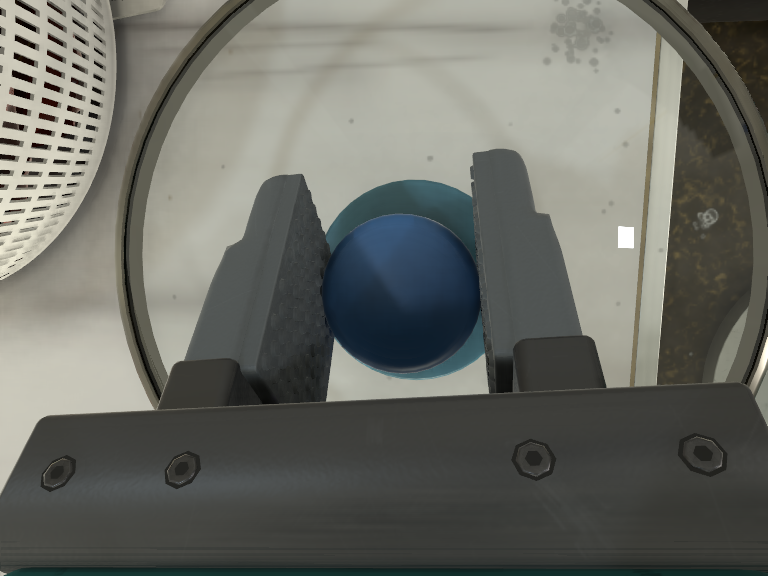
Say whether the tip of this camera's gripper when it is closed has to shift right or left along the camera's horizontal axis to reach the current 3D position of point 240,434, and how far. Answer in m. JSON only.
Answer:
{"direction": "left", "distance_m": 0.022}

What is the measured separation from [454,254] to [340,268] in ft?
0.085

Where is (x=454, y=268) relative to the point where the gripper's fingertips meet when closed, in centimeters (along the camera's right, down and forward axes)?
(1.2, 1.1, -1.3)

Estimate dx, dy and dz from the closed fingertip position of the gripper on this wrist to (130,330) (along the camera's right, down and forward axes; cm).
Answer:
(-9.2, 3.0, 5.5)

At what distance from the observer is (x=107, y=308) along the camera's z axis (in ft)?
0.883

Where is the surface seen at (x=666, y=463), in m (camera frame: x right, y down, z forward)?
(0.031, 0.019, 0.058)

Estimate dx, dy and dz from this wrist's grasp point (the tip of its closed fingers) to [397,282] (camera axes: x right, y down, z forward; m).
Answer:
(-0.001, 0.014, -0.012)

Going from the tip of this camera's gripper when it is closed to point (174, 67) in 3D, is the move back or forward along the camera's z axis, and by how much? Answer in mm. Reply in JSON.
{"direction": "forward", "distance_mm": 43}

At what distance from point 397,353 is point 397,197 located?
0.048 meters

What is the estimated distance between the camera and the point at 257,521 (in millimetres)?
61

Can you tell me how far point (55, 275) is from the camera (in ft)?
0.891

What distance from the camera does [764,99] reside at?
0.964 m

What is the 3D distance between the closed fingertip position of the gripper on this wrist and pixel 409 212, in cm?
1.8

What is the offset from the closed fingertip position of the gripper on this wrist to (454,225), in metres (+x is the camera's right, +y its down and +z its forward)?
(0.016, -0.002, 0.015)

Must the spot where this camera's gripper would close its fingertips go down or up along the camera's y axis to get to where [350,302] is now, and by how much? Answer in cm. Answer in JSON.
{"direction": "down", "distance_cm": 1.9}

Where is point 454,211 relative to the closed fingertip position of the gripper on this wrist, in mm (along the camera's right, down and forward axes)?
(16, -6, 15)

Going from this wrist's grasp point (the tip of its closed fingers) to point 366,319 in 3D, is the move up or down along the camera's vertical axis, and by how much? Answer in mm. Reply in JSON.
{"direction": "down", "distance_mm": 22}

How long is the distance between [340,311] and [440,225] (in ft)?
0.098

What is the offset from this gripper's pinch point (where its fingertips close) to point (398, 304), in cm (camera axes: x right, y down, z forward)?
(0.0, 1.9, -1.2)

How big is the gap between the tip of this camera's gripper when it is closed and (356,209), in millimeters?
23
